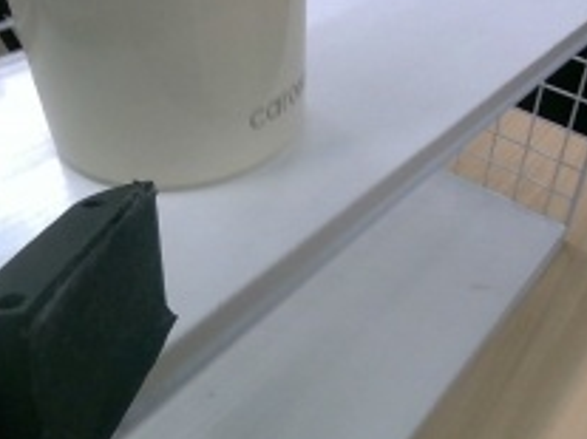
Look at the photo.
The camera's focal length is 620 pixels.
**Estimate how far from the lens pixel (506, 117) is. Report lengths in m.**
Roughly 0.578 m.

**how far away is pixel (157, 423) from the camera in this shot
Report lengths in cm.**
Looks like 33.8 cm.

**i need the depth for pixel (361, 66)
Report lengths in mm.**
It's 238 mm away.

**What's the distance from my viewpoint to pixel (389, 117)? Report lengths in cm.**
It's 20.9 cm away.

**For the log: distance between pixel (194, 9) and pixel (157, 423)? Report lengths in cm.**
Around 24.9 cm.

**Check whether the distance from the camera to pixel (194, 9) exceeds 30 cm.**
No

